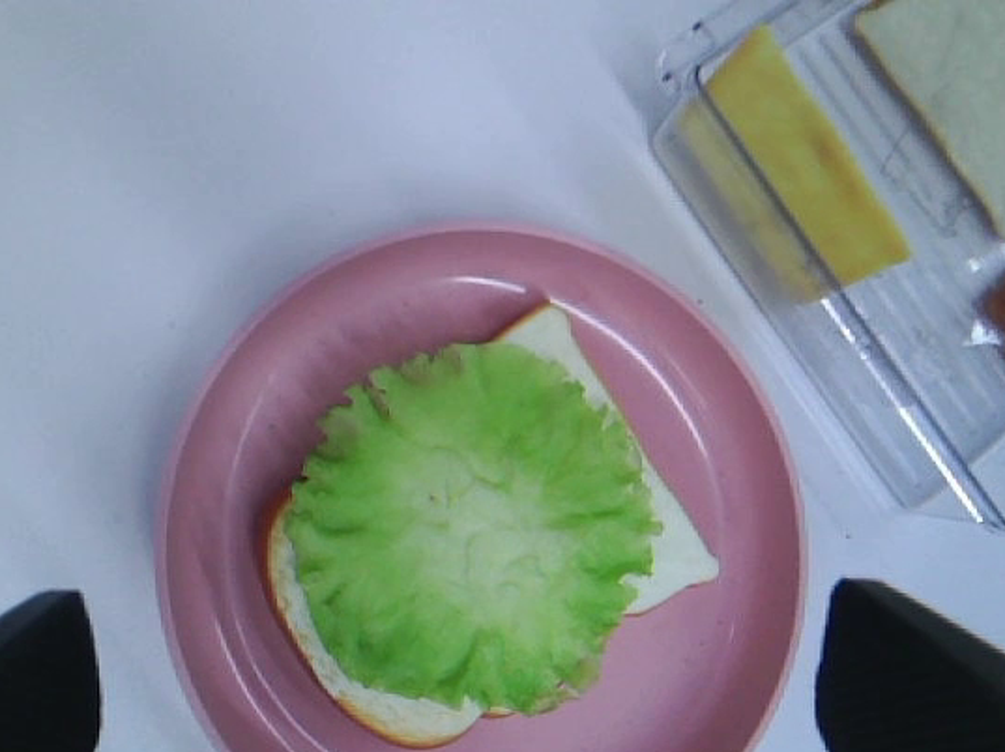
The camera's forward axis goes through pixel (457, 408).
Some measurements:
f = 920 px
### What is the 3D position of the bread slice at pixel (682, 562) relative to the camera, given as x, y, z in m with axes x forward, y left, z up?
(0.310, -0.076, -0.052)

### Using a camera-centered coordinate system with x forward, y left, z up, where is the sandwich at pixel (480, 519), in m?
(0.295, -0.007, -0.036)

